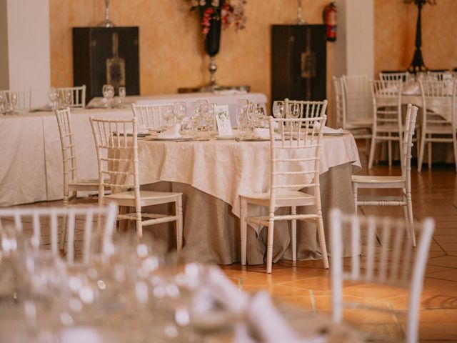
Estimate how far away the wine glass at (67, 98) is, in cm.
1152.5
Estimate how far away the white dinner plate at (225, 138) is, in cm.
785.7
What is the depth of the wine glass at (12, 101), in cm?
1068.8
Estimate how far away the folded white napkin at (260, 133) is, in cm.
770.9
